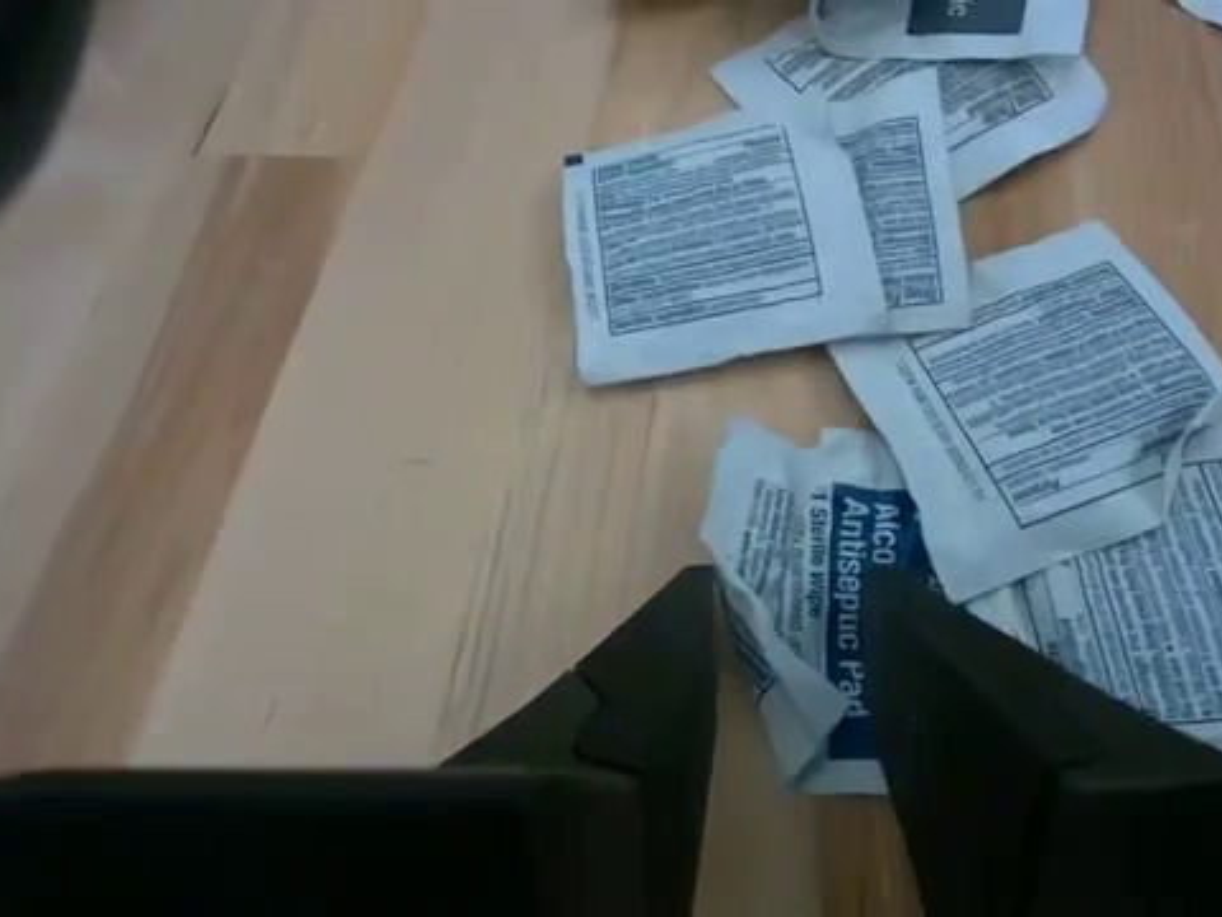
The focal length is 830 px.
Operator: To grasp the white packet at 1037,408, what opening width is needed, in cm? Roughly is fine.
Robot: Looks like 5 centimeters.
